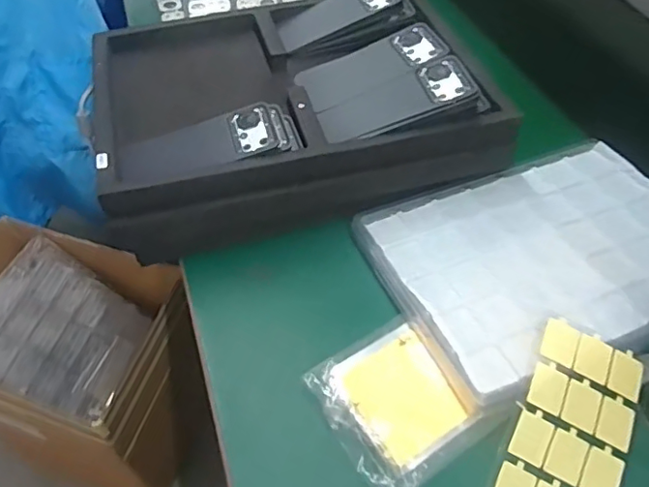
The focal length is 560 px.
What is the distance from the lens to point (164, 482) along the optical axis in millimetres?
1155

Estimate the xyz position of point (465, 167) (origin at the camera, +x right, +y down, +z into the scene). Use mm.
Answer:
(150, -82, 615)

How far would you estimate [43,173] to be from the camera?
1.05 m

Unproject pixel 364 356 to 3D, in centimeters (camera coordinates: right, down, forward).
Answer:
(3.3, 9.9, 50.5)

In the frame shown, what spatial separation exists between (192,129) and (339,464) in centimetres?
35.1

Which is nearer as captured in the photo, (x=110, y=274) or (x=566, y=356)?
(x=566, y=356)

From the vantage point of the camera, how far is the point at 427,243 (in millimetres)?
573

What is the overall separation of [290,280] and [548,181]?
0.31 metres

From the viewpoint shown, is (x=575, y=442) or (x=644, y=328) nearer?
(x=575, y=442)

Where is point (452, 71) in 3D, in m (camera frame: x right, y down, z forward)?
(0.130, -0.178, 0.581)

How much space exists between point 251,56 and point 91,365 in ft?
2.04

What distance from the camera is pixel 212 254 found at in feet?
1.88

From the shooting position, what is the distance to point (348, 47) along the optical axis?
658mm

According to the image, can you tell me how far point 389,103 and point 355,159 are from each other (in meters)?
0.07

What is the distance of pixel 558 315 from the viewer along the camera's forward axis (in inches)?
20.38

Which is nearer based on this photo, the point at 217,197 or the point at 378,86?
the point at 217,197

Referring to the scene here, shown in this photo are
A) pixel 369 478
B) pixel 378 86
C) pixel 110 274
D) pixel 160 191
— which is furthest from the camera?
pixel 110 274

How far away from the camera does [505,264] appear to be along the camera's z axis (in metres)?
0.55

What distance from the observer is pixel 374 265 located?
0.57m

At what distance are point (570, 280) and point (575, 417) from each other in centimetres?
13.0

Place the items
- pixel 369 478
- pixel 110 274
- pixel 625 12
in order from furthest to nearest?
pixel 625 12 > pixel 110 274 > pixel 369 478

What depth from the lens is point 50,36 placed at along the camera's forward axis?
3.025 feet

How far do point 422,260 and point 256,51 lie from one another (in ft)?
1.08
